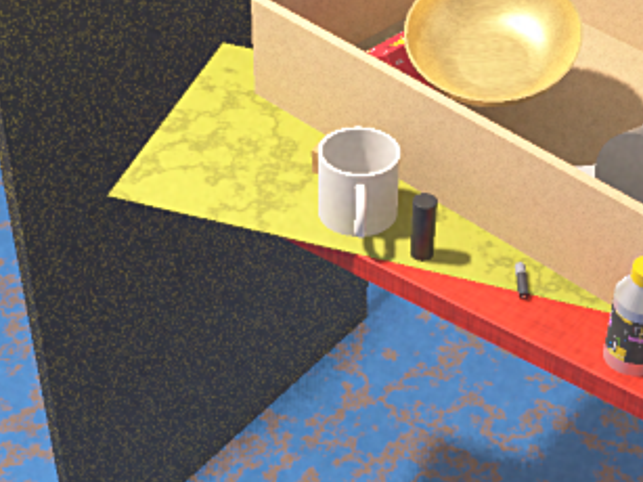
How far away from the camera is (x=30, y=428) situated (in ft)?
8.093

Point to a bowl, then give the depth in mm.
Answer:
(493, 36), 1570 mm

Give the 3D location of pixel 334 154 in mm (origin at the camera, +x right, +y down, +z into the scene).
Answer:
(13, -88, 1463)

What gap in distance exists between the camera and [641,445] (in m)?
2.436

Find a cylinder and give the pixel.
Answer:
(424, 227)

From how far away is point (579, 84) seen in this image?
1.650 meters

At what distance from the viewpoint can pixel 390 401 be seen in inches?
99.06

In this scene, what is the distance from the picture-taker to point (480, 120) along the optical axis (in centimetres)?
139.1

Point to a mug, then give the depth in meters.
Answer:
(359, 195), 1.386 meters

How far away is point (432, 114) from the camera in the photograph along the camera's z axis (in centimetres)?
142.9

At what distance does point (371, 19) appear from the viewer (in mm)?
1710

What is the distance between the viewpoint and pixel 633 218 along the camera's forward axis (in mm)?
1292
